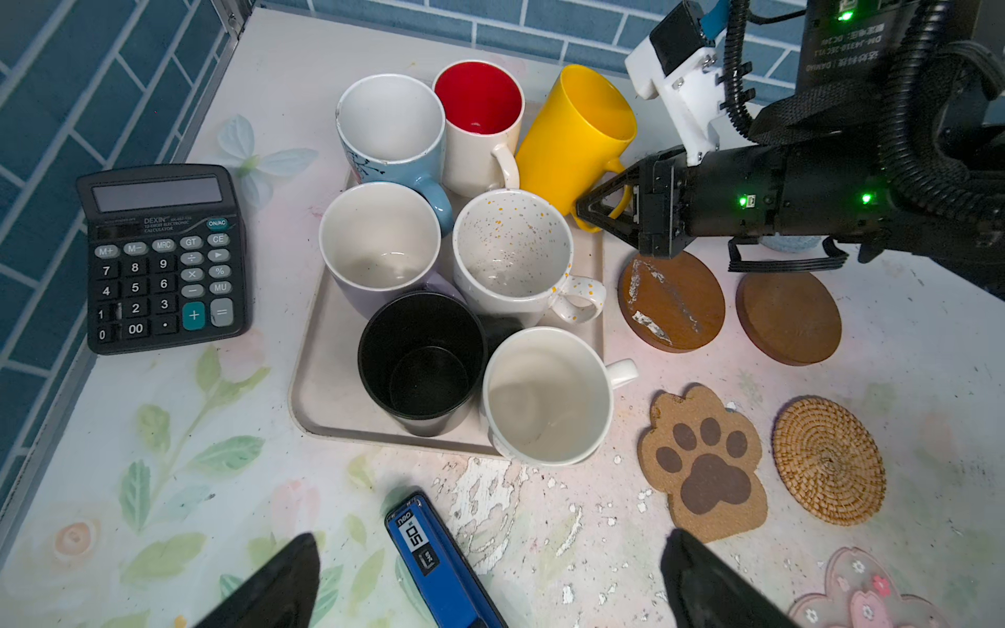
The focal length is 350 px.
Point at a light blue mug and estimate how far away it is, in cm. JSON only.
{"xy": [389, 114], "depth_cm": 30.7}
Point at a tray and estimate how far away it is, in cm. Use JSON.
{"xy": [333, 411], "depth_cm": 30.2}
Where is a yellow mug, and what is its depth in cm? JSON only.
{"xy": [581, 134], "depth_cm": 27.0}
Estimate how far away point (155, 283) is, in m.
0.30
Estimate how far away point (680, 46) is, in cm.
22.8
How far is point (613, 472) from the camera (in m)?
0.31
